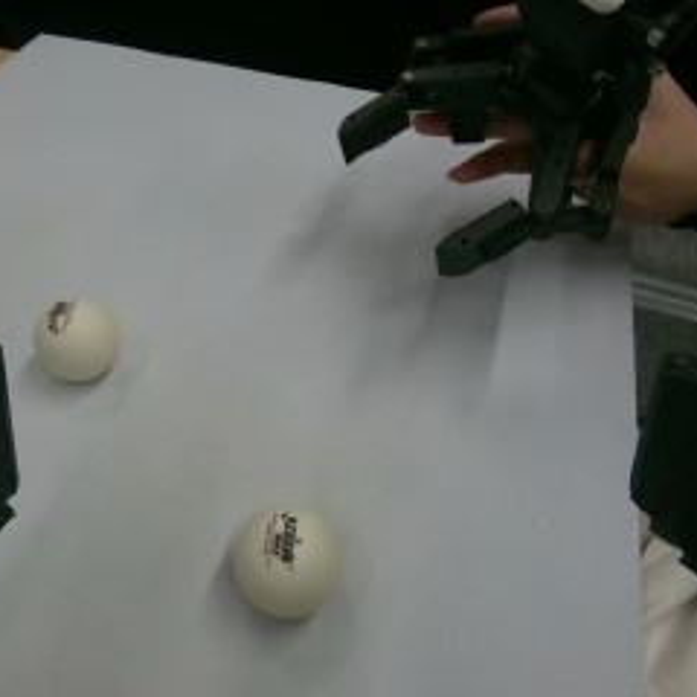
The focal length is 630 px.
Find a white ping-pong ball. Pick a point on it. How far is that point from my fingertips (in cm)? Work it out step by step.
Where the fingertips would meet: at (321, 385), depth ≈ 11.2 cm
White ping-pong ball: at (291, 547), depth ≈ 21.4 cm
Ahead = object depth − fingertip depth = 21.4 − 11.2 = 10.2 cm
Right of the fingertips ≈ 0.0 cm
Down from the fingertips ≈ 6.1 cm
Total distance = √(ahead² + right² + down²) = √(10.2² + 0.0² + 6.1²) = 11.9 cm
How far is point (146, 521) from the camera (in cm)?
26.2
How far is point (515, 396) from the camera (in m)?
0.308
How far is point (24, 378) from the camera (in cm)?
30.9
